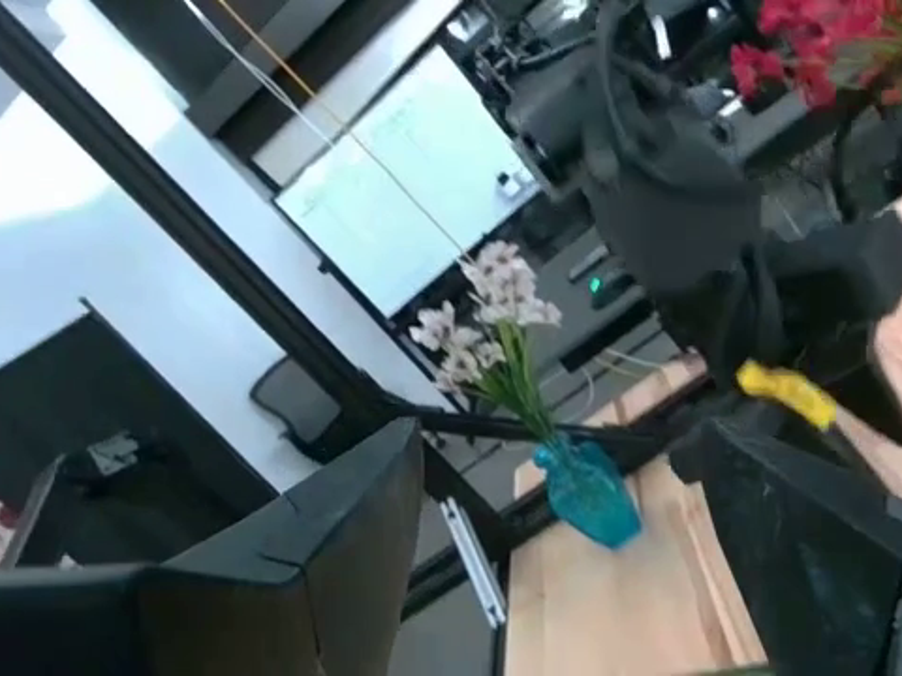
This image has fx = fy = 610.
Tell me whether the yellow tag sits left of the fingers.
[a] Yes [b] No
[b]
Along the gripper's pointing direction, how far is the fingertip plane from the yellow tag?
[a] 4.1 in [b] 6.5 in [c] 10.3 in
[b]
